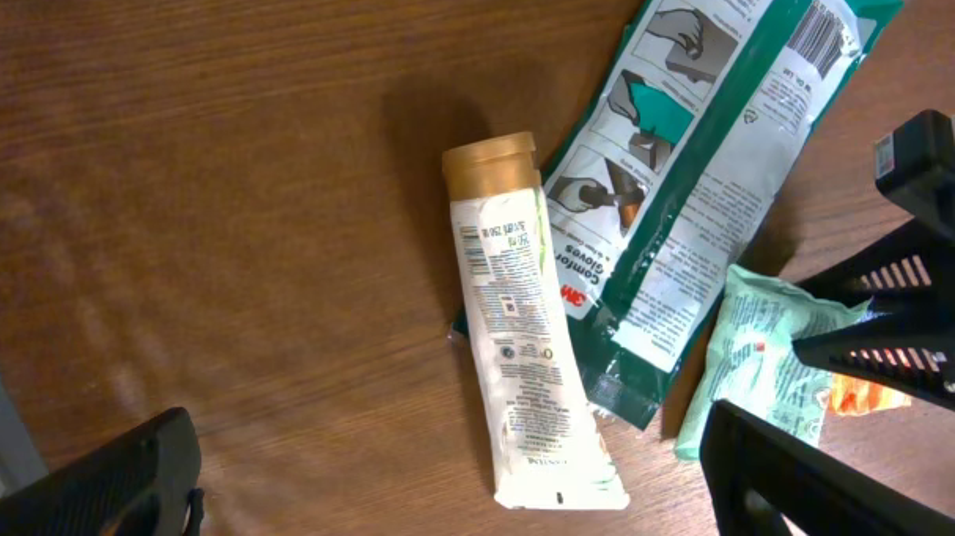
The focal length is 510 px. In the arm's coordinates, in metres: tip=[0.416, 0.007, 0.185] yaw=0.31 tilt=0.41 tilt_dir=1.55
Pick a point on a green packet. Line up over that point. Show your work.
Green packet: pixel (757, 376)
Spot straight below the gripper: (402, 288)
Gap right in the image ~ 0.206 m
Gap up in the image ~ -0.051 m
Image right, in the arm's axes = (cos(yaw), sin(yaw)) = (cos(0.31), sin(0.31)) = (0.952, 0.305)
Image up, in the arm's axes = (-sin(yaw), cos(yaw)) = (-0.305, 0.952)
Move = gap right * image right + gap up * image up = 0.206 * (0.952, 0.305) + (-0.051) * (-0.305, 0.952) = (0.212, 0.014) m
Goal = tip + move = (0.416, 0.007) + (0.212, 0.014) = (0.628, 0.021) m
Length of the move = sqrt(0.212**2 + 0.014**2) = 0.212 m
Already lined up (within 0.02 m)? 0.212 >= 0.02, so no
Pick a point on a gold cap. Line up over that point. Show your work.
Gold cap: pixel (488, 167)
Spot straight below the gripper: (402, 288)
Gap right in the image ~ 0.037 m
Gap up in the image ~ 0.064 m
Image right, in the arm's axes = (cos(yaw), sin(yaw)) = (cos(0.31), sin(0.31)) = (0.952, 0.305)
Image up, in the arm's axes = (-sin(yaw), cos(yaw)) = (-0.305, 0.952)
Move = gap right * image right + gap up * image up = 0.037 * (0.952, 0.305) + 0.064 * (-0.305, 0.952) = (0.016, 0.072) m
Goal = tip + move = (0.416, 0.007) + (0.016, 0.072) = (0.432, 0.079) m
Length of the move = sqrt(0.016**2 + 0.072**2) = 0.074 m
Already lined up (within 0.02 m)? 0.074 >= 0.02, so no
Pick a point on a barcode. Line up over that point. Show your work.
Barcode: pixel (817, 41)
Spot straight below the gripper: (402, 288)
Gap right in the image ~ 0.239 m
Gap up in the image ~ 0.145 m
Image right, in the arm's axes = (cos(yaw), sin(yaw)) = (cos(0.31), sin(0.31)) = (0.952, 0.305)
Image up, in the arm's axes = (-sin(yaw), cos(yaw)) = (-0.305, 0.952)
Move = gap right * image right + gap up * image up = 0.239 * (0.952, 0.305) + 0.145 * (-0.305, 0.952) = (0.183, 0.211) m
Goal = tip + move = (0.416, 0.007) + (0.183, 0.211) = (0.599, 0.218) m
Length of the move = sqrt(0.183**2 + 0.211**2) = 0.279 m
Already lined up (within 0.02 m)? 0.279 >= 0.02, so no
